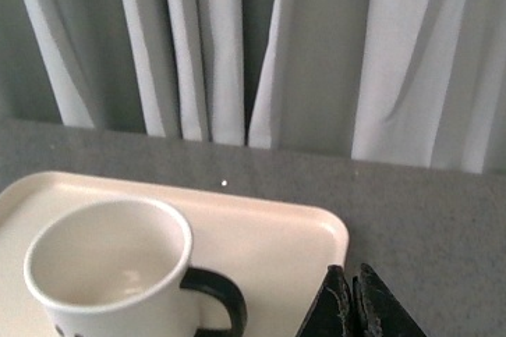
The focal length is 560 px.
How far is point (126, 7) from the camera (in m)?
0.502
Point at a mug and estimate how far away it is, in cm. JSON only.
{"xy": [112, 276], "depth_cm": 36.6}
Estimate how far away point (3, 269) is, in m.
0.428
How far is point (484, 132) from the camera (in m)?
0.510
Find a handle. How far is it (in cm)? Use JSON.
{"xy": [204, 281], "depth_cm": 31.5}
